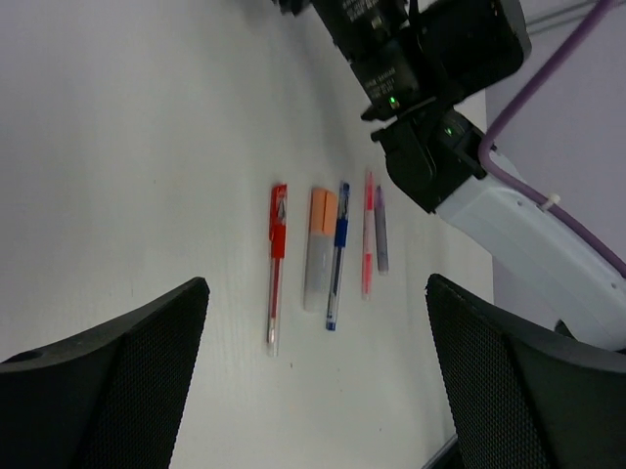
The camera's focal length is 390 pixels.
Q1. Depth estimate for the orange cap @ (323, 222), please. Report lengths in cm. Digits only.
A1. 36

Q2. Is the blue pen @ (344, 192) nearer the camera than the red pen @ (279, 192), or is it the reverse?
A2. red pen

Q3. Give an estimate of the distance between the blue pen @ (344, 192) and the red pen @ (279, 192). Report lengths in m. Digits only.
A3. 0.09

